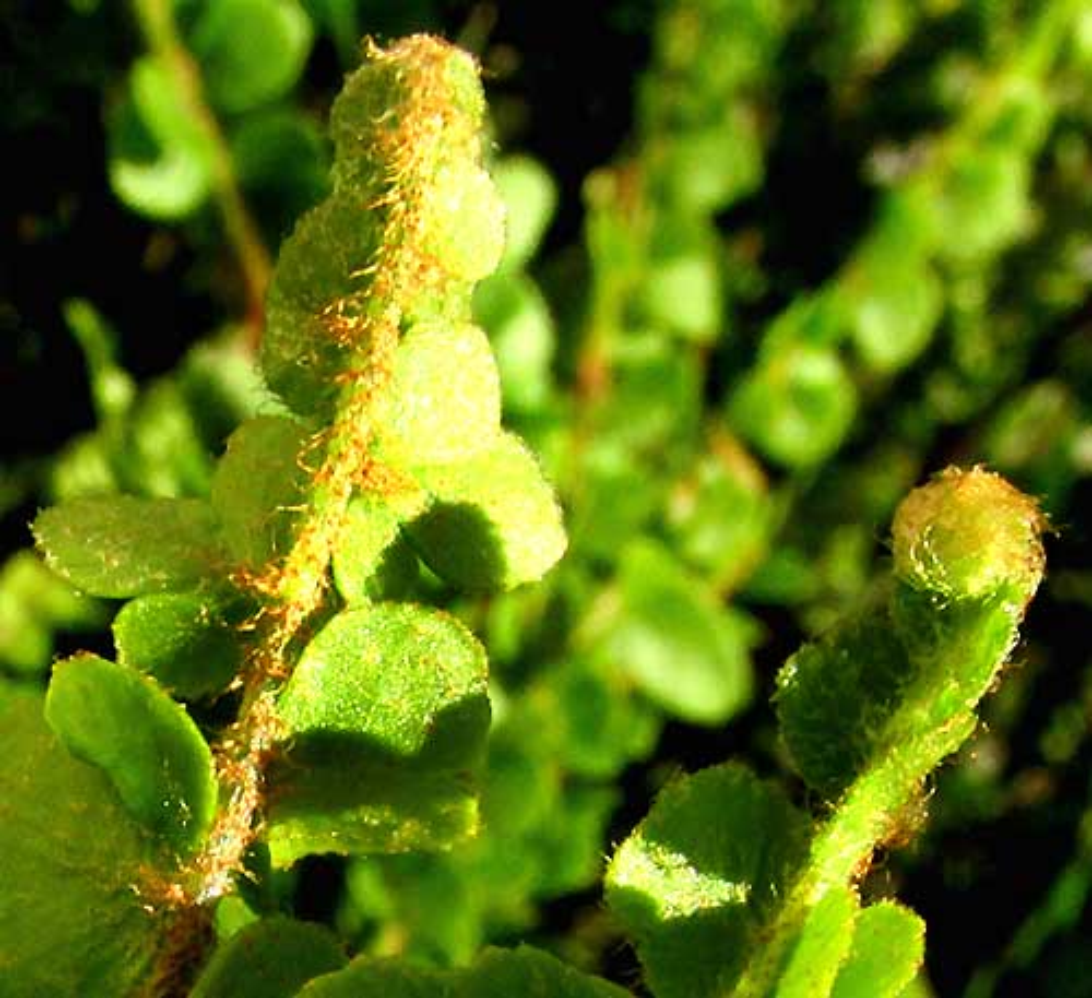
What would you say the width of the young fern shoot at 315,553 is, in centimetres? 2.7cm
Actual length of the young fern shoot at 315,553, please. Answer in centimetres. 5.5cm
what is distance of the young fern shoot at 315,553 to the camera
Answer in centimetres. 17.5cm
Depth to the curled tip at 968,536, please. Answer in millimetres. 161mm
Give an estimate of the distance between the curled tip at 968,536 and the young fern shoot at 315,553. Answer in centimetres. 3.7cm
